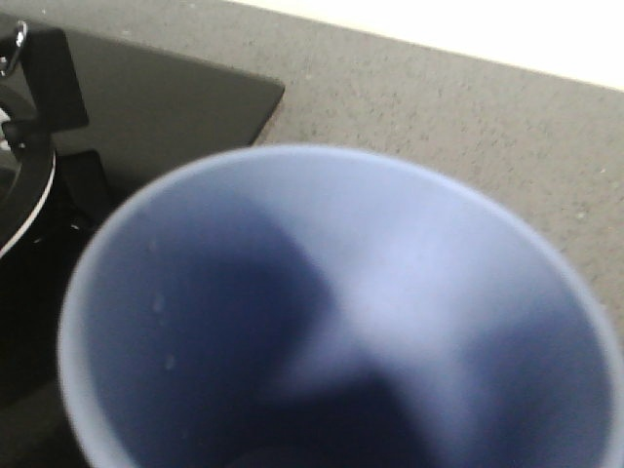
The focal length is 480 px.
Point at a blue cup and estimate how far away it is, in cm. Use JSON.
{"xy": [287, 306], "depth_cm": 12.0}
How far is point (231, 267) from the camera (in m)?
0.105
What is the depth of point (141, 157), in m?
0.254
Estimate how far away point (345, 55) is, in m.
0.358
